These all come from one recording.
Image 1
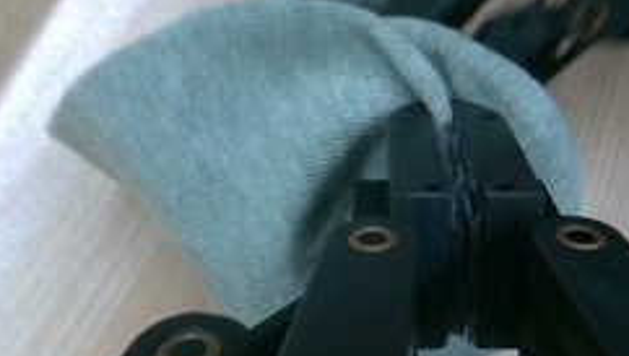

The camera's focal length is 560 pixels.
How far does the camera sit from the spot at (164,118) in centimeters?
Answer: around 8.4 cm
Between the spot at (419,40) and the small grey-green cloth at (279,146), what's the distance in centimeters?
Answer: around 2.8 cm
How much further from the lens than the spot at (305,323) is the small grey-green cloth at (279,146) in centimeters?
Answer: around 2.5 cm
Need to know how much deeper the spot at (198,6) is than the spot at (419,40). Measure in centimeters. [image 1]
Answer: around 5.2 cm
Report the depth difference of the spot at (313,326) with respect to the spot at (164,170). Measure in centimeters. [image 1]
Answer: around -2.6 cm
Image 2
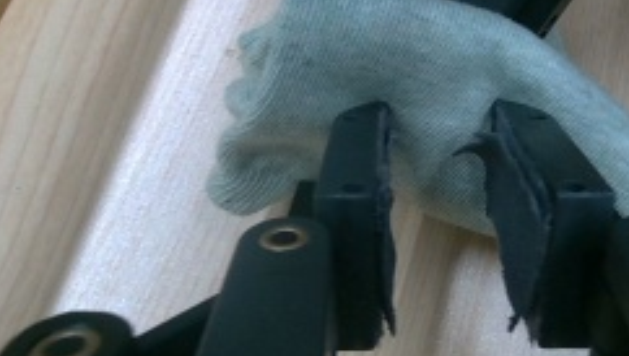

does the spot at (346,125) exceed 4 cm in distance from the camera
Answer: yes
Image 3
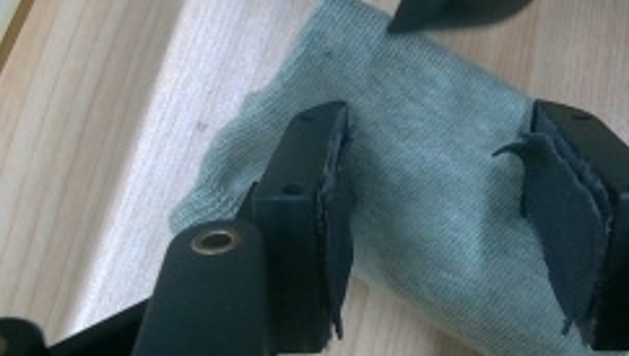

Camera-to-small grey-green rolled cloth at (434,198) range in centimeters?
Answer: around 9.5 cm
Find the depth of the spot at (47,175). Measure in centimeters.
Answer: around 14.8 cm
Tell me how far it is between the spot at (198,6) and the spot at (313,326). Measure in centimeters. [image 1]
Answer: around 10.1 cm
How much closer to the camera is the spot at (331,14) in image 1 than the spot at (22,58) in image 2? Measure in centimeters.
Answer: 6.9 cm
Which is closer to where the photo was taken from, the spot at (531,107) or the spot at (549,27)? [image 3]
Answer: the spot at (531,107)
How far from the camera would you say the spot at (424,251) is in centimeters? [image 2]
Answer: around 12.7 cm
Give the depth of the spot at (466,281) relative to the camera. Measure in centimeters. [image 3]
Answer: around 9.4 cm
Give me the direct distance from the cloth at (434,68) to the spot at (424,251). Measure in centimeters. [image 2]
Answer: around 5.8 cm
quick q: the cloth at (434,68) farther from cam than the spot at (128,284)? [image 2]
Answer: no
